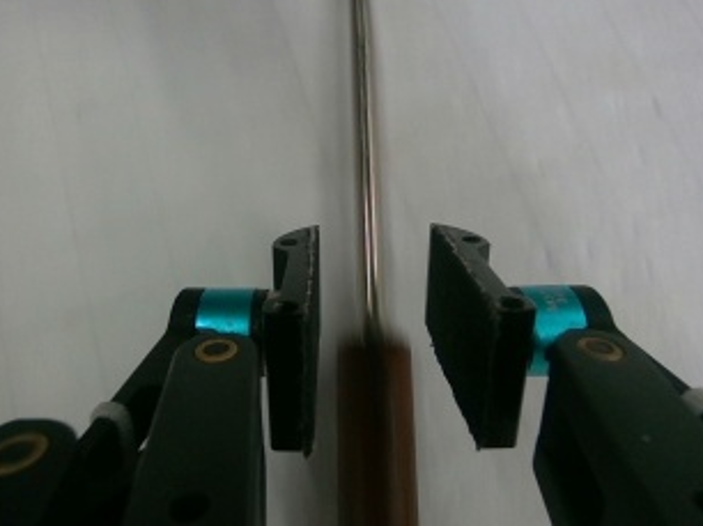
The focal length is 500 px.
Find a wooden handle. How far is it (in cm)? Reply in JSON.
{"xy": [375, 428], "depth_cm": 12.1}
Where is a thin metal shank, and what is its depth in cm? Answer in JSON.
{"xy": [368, 256], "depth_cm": 13.2}
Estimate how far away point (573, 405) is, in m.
0.061
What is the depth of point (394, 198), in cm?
13.6
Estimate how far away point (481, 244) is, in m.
0.090
